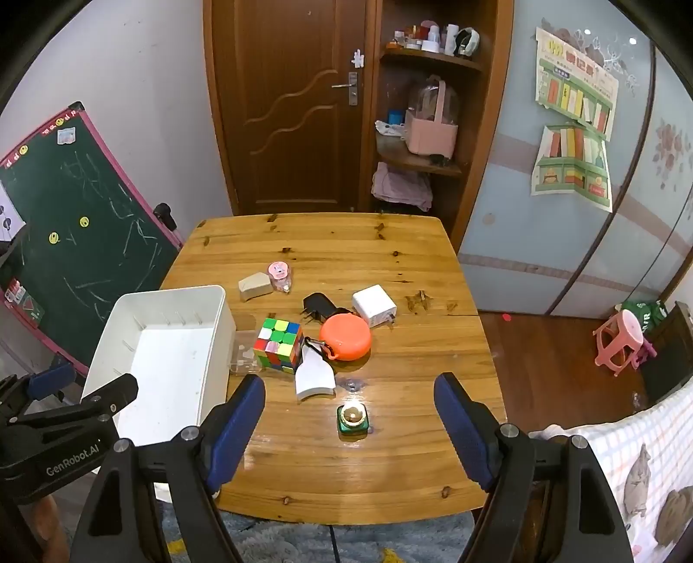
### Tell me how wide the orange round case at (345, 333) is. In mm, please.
66

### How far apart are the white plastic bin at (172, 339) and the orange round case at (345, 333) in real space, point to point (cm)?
32.6

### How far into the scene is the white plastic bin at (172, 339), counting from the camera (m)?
0.416

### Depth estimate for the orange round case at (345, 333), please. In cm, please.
38.4

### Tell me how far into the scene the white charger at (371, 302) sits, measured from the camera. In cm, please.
43.9

